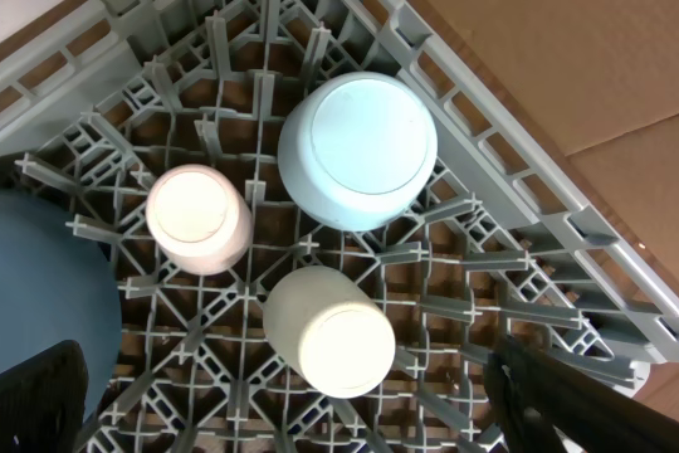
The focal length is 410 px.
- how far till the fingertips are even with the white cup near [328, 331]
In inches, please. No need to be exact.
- 4 in.
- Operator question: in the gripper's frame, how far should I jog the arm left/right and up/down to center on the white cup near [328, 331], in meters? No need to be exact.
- Right by 0.03 m, then down by 0.08 m.
